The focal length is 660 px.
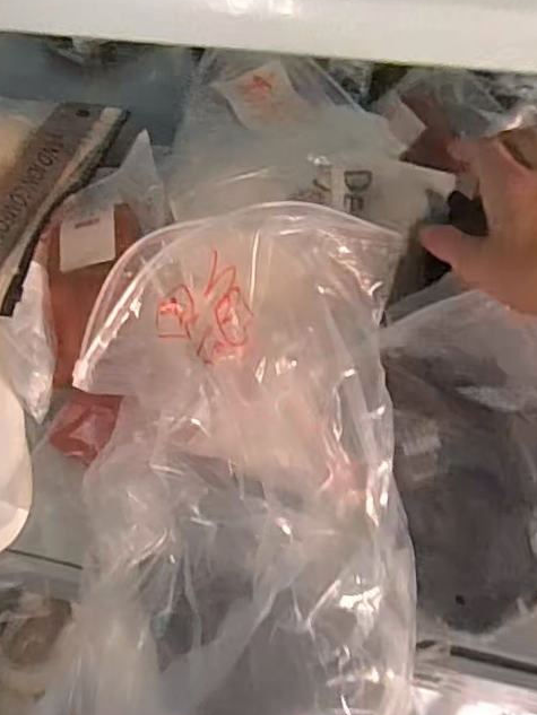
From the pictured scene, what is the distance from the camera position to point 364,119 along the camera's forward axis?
0.610m

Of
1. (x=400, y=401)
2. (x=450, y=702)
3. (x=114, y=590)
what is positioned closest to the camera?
(x=114, y=590)

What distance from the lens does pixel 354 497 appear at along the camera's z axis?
380mm

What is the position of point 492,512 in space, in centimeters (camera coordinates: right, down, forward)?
(12.8, 9.1, 41.3)

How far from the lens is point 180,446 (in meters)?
0.386

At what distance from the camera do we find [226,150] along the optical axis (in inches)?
22.25

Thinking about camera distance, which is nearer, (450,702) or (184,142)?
(184,142)

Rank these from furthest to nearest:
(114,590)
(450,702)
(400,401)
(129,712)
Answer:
(450,702) > (400,401) > (114,590) > (129,712)

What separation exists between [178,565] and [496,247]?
267 mm

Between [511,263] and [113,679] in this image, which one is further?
[511,263]

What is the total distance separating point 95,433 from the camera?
1.456ft

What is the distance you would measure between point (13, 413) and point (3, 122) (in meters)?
0.305

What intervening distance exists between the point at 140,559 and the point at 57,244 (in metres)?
0.282

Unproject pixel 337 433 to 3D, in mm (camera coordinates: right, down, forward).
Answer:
(37, 43, 388)

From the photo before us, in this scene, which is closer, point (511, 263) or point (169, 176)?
point (511, 263)

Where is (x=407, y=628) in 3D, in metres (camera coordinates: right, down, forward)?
(0.078, 0.157, 0.399)

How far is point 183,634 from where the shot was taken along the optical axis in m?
0.374

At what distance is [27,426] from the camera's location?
47.6 centimetres

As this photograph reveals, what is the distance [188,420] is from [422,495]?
0.516ft

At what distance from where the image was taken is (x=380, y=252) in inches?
18.58

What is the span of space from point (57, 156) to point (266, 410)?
0.347 meters

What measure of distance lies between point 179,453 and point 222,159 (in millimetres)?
286

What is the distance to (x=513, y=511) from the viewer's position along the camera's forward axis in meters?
0.407
